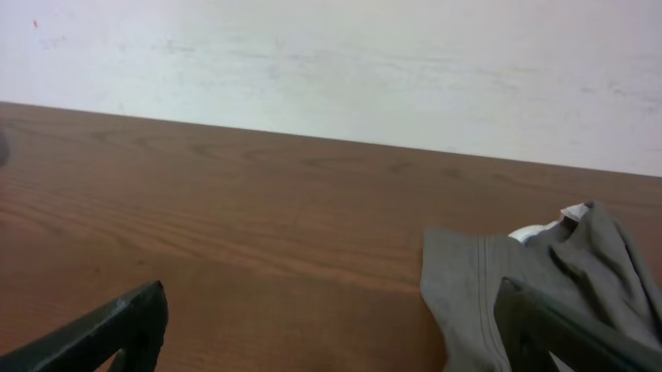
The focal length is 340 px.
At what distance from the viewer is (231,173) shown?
496 mm

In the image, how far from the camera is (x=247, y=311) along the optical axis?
0.29 m

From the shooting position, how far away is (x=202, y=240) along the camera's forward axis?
1.203 ft

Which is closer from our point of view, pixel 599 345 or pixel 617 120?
pixel 599 345

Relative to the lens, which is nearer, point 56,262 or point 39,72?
point 56,262

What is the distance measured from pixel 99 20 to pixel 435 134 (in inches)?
24.64

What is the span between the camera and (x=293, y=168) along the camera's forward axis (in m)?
0.52

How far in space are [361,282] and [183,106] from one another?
0.51m

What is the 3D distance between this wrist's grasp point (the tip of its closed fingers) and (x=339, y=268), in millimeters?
250

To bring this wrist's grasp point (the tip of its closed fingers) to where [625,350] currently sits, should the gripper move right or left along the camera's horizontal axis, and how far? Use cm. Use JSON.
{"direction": "right", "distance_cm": 5.5}

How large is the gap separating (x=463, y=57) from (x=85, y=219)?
556 millimetres

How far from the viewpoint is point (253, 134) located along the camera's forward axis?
620 millimetres

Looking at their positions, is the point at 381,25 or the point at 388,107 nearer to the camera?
the point at 381,25

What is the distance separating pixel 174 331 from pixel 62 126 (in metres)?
0.56

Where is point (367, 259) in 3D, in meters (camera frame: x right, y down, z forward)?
(0.042, 0.079, 0.352)

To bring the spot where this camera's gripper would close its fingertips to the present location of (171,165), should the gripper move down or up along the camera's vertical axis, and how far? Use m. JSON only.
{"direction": "up", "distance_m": 0.063}

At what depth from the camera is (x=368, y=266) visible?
345 millimetres

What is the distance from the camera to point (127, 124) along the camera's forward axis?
2.103ft

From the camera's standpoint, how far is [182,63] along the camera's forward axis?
59.9 centimetres

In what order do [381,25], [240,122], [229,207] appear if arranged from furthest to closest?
[240,122] → [381,25] → [229,207]

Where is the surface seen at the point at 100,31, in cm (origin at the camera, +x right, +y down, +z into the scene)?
(-41.1, -27.7, 60.1)

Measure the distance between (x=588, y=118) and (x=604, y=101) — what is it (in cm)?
3.0

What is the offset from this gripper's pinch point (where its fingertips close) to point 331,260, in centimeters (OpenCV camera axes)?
(0.4, 4.4, 25.3)

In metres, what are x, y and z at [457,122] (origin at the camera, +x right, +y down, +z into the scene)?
(0.216, -0.103, 0.557)

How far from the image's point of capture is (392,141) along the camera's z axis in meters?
0.59

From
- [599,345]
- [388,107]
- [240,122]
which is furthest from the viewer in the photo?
[240,122]

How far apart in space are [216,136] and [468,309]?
48.8cm
